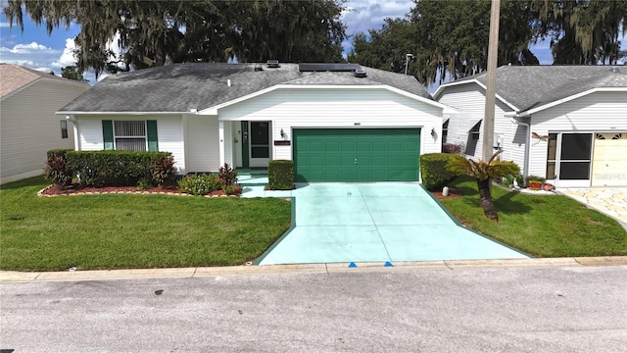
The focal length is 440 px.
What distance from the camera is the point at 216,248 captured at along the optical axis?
970 centimetres

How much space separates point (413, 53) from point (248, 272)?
38.1 metres

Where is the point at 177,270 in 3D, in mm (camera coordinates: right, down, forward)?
(-2677, 1846, 8727)

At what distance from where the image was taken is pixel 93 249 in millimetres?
9602

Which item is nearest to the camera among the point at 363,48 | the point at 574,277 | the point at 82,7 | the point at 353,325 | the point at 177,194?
the point at 353,325

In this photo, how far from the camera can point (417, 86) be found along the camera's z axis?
20.7 metres

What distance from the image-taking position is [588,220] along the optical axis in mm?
11922

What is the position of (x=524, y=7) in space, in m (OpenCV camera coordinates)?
(16.68, -13.35, 34.94)

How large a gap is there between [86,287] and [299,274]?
12.5 ft

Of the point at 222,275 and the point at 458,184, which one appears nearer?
the point at 222,275

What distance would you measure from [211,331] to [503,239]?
7.51m

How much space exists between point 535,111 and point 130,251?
13188mm

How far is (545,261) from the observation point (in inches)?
369

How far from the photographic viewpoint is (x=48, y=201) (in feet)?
44.8

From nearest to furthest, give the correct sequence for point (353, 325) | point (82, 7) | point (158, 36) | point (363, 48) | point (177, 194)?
point (353, 325) → point (177, 194) → point (82, 7) → point (158, 36) → point (363, 48)

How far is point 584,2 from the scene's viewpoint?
106ft

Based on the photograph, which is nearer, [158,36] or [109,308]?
[109,308]

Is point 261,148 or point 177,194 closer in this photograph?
point 177,194

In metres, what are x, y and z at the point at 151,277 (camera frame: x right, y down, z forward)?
(-3.07, 1.90, 8.37)

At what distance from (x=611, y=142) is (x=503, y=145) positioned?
359cm

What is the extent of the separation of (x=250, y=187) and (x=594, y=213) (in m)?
10.6

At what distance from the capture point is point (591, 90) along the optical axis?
1495 centimetres

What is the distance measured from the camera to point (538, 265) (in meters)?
9.13
